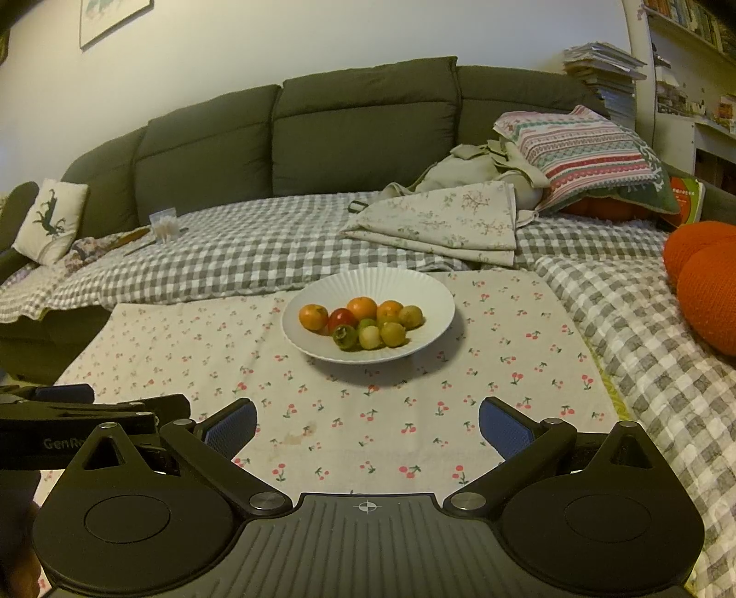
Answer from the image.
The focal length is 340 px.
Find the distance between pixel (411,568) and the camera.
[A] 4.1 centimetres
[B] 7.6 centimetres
A
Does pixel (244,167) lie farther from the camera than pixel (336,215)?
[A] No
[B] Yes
B
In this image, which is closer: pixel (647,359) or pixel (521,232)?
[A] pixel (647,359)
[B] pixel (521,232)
A
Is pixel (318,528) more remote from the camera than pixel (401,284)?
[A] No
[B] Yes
A
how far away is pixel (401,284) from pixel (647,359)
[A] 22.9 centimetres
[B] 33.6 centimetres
B
